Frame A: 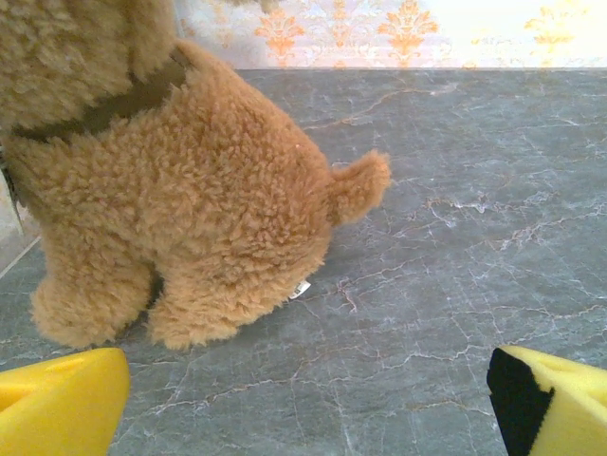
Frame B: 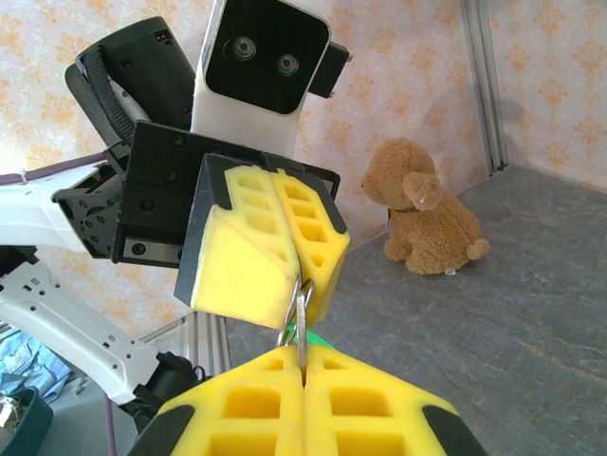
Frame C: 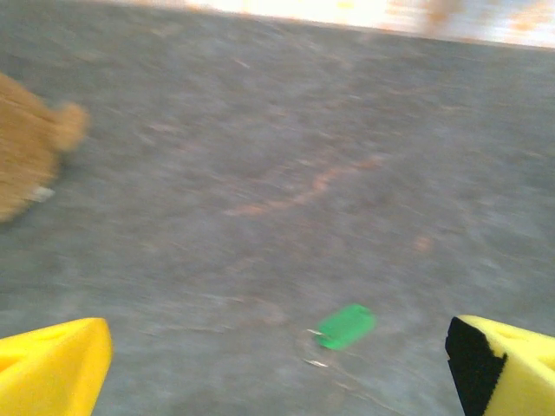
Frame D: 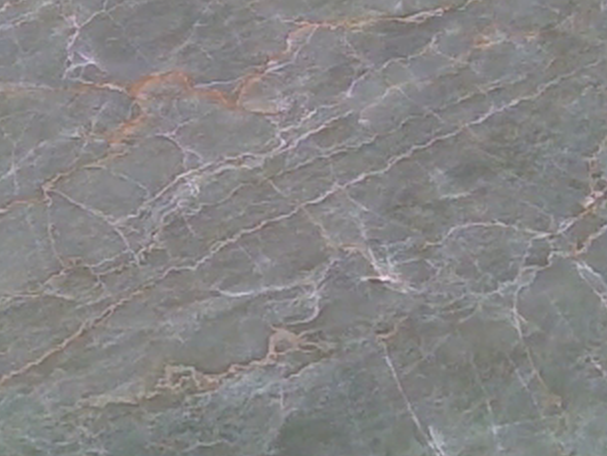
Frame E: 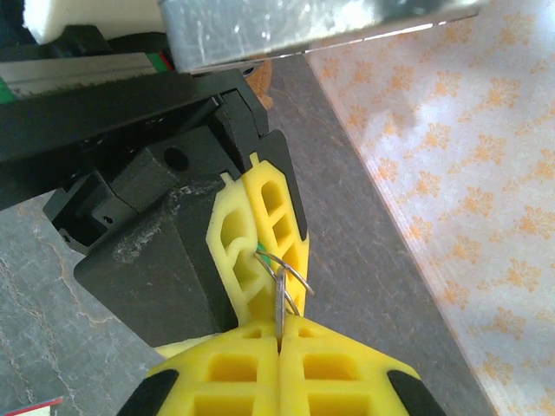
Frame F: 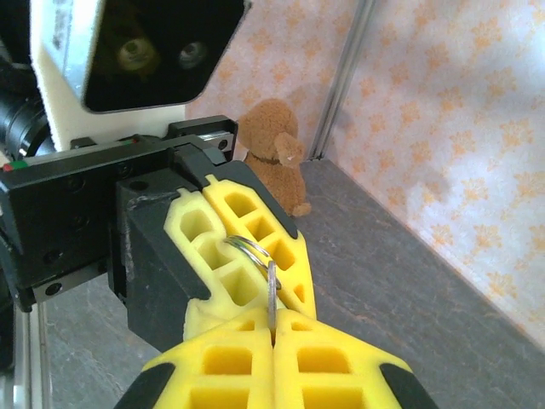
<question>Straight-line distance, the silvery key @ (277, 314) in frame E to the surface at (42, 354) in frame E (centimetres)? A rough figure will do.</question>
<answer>33</answer>
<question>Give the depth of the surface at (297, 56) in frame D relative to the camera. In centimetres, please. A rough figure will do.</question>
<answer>22</answer>
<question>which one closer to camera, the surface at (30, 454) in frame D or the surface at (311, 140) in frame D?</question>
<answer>surface at (30, 454) in frame D</answer>
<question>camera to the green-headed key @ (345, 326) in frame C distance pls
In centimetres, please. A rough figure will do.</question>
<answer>27</answer>
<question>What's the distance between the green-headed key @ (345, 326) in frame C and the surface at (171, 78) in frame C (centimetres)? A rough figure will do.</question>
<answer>32</answer>
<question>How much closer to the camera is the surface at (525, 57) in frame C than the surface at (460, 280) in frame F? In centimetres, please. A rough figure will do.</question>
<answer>15</answer>
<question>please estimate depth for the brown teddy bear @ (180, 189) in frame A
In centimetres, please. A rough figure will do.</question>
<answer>15</answer>
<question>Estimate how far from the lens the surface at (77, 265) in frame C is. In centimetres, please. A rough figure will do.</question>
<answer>27</answer>
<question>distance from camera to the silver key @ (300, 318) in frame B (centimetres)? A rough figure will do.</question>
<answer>9</answer>
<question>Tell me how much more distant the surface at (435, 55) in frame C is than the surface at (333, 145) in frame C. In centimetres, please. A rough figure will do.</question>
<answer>12</answer>
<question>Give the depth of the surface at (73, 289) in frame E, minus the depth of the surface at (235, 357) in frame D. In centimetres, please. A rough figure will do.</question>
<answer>18</answer>
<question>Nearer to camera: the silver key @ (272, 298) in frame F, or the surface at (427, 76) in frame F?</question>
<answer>silver key @ (272, 298) in frame F</answer>
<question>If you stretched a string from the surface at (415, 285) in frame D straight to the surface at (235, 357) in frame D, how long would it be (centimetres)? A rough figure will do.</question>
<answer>4</answer>
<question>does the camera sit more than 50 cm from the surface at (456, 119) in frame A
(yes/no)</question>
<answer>No.</answer>
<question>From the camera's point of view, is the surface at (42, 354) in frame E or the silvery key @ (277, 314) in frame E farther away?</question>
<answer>surface at (42, 354) in frame E</answer>
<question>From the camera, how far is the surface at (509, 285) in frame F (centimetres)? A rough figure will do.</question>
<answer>62</answer>
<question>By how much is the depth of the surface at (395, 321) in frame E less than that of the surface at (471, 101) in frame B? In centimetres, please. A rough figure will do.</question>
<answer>22</answer>
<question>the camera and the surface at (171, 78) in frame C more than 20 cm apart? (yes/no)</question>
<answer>Yes.</answer>
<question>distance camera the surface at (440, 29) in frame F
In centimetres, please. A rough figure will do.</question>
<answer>67</answer>
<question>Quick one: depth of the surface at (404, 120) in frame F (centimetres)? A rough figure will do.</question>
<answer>77</answer>
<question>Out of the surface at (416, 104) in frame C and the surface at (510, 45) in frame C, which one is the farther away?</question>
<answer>surface at (510, 45) in frame C</answer>
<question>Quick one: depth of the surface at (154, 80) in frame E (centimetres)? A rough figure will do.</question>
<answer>7</answer>
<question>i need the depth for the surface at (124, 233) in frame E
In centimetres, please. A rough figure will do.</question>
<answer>8</answer>
